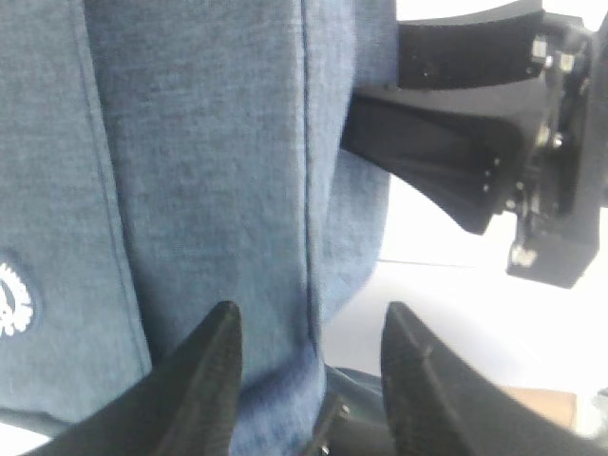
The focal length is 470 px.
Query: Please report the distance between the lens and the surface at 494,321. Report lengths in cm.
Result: around 92.0 centimetres
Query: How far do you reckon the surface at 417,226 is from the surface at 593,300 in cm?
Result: around 33.9 centimetres
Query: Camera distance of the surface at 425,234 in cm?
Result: around 91.1 centimetres
